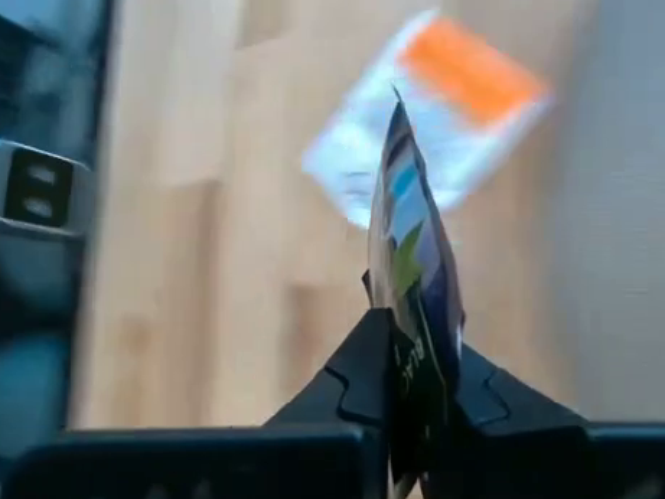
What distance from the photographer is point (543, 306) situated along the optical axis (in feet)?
0.51

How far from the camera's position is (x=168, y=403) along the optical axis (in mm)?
235

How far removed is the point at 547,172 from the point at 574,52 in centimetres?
4.5

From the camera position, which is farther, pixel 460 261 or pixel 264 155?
pixel 264 155

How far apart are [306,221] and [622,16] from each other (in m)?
0.14

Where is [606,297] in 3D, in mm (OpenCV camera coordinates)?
(88, 16, 145)

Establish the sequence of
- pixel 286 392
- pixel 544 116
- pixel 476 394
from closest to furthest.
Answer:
pixel 476 394, pixel 544 116, pixel 286 392

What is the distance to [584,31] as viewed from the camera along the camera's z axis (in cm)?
16.3

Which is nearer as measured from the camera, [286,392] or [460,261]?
[460,261]

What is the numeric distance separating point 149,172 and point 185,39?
81mm

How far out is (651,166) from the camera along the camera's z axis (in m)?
0.14

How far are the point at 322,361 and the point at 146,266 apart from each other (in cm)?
12.4

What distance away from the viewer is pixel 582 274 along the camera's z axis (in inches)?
5.92

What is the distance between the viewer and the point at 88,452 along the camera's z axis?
0.114ft

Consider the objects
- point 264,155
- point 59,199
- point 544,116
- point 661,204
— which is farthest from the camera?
point 59,199

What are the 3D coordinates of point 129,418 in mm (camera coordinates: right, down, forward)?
(-106, 88, 248)

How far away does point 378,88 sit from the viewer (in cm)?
20.3

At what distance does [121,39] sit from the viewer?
1.025 ft

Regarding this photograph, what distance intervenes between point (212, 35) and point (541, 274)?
0.22 m

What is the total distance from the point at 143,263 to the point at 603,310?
0.23 meters

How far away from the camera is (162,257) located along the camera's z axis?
0.26 m

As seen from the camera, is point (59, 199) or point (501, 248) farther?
point (59, 199)

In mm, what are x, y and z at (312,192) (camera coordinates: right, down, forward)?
(-9, -26, 212)
